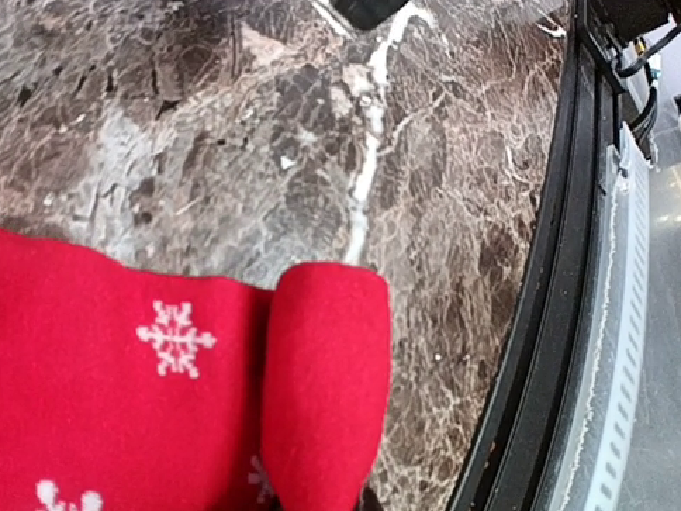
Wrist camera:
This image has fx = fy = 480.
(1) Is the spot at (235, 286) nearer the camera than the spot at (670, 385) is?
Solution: Yes
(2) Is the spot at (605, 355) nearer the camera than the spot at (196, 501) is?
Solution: No
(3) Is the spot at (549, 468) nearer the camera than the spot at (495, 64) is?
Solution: Yes
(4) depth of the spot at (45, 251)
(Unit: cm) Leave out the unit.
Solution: 7.4
